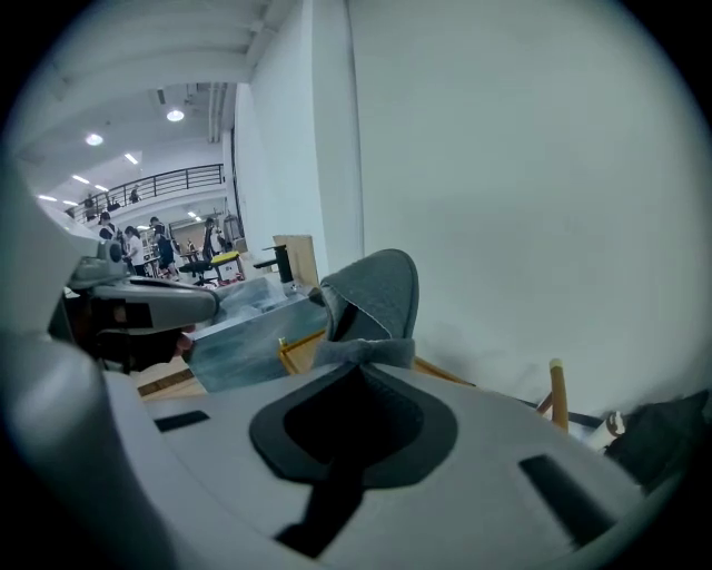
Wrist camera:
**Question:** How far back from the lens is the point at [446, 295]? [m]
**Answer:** 0.486 m

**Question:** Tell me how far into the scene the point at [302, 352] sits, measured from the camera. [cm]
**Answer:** 50.8 cm

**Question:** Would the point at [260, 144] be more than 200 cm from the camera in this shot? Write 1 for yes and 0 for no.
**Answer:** 0

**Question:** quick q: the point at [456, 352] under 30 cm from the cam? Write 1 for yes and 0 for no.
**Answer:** 0

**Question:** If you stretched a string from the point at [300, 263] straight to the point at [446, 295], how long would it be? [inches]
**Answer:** 25.2 in

